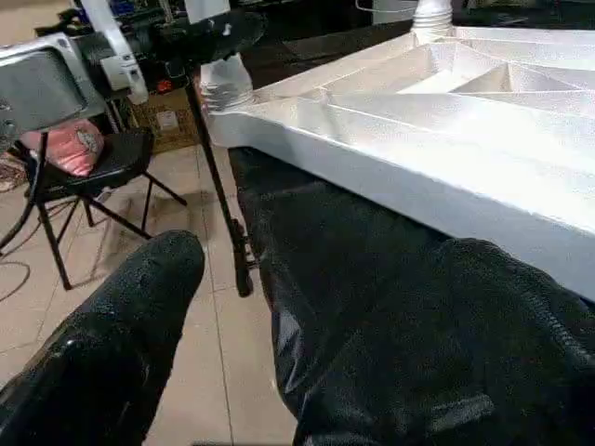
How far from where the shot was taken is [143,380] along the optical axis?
0.065 meters

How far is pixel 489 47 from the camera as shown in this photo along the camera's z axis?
382mm

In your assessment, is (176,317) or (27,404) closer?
(27,404)

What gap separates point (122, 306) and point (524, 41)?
0.456 metres

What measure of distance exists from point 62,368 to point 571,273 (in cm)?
19.7

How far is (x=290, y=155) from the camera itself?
0.293m

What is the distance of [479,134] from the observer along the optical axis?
0.852ft

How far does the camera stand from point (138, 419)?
0.210 ft

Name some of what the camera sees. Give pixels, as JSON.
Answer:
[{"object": "thin black stand", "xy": [218, 186]}, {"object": "folding chair", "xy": [121, 156]}]

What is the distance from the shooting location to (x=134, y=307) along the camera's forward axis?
0.217 feet

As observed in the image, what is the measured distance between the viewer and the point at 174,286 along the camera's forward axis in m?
0.077

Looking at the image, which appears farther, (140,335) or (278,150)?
(278,150)

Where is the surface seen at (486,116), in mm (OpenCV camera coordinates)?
(138, -79, 263)

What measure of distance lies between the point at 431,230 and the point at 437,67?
25.6cm

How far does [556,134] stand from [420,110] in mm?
95

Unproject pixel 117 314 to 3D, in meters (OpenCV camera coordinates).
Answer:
(-0.031, 0.015, 0.063)

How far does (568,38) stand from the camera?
1.179ft

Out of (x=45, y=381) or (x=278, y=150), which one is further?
(x=278, y=150)
